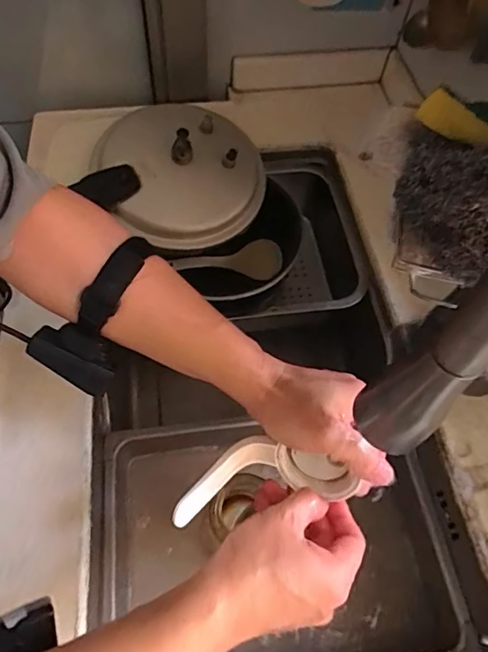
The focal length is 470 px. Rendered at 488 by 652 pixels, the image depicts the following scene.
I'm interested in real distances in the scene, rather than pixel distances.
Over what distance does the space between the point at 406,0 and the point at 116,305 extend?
23.86 inches

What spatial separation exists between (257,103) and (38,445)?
61.2 centimetres

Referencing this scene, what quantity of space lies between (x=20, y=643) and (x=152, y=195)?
475mm

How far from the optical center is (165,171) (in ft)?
2.037

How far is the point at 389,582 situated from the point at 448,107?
1.704ft

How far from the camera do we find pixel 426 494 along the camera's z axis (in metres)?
0.555

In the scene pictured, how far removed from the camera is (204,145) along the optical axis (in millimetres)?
644

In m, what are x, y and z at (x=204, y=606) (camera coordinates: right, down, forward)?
(-0.024, 0.163, 0.306)

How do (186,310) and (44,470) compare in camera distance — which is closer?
(186,310)

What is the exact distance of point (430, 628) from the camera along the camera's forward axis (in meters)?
0.571

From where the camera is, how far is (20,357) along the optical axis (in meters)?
0.512

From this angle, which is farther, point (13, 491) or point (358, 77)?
point (358, 77)

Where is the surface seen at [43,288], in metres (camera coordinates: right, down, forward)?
(-0.151, -0.031, 0.349)

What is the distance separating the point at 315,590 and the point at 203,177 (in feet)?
1.621

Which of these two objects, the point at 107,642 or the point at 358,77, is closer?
the point at 107,642

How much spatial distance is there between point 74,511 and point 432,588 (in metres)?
0.410

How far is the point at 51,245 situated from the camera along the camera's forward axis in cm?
33.3

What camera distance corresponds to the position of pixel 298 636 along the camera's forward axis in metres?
0.564

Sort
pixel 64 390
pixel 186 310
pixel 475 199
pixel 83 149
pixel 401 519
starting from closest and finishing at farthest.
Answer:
pixel 475 199
pixel 186 310
pixel 64 390
pixel 401 519
pixel 83 149

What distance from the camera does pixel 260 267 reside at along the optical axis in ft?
2.479

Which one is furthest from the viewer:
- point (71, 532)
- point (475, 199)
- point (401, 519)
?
point (401, 519)

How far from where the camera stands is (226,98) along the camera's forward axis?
30.41 inches

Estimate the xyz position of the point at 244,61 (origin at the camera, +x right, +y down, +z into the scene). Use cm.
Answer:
(0.0, -44.2, 73.8)
